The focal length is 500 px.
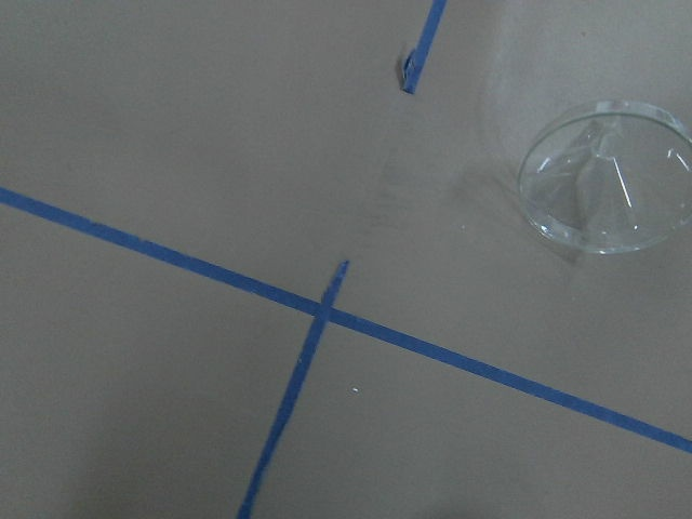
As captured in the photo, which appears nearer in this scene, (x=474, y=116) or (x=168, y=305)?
(x=168, y=305)

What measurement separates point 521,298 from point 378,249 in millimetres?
115

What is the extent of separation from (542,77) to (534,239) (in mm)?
130

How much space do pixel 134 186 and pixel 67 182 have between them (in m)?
0.043

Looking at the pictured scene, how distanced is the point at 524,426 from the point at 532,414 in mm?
10

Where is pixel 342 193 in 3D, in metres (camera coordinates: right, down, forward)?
(-0.003, -0.050, 0.363)

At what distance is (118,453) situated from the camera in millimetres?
327

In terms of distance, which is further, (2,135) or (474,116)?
(474,116)

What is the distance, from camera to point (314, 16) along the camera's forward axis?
0.370m

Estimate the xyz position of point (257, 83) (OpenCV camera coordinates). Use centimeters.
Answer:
(-6.3, -12.7, 36.0)

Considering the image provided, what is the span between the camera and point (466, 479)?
360 mm

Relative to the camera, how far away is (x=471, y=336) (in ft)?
1.212

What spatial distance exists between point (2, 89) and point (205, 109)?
13.3cm

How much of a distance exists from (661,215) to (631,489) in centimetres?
21.4

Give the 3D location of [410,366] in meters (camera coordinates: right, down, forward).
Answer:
(0.046, 0.075, 0.360)

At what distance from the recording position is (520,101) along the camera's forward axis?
0.391 m

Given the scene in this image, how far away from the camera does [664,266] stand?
39.9cm

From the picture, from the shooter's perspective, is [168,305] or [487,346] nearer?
[168,305]

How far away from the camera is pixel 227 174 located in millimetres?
352

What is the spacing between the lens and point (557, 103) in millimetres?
396

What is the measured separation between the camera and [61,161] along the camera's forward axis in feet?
1.102
